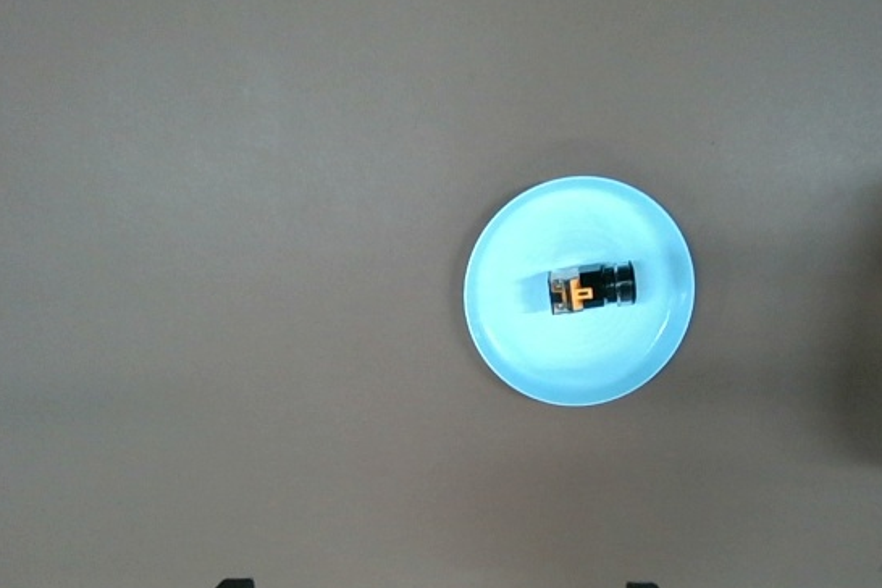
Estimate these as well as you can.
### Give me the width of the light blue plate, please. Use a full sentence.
The breadth of the light blue plate is about 186mm.

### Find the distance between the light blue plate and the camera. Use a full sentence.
The camera is separated from the light blue plate by 532mm.

